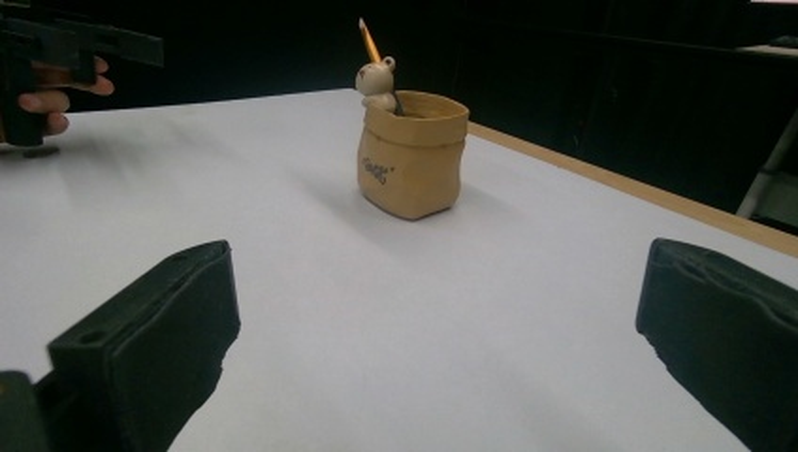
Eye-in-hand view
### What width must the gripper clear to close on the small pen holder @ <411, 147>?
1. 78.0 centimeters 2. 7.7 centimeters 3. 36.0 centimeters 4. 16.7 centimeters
2

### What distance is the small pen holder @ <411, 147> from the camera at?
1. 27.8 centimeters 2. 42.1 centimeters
1

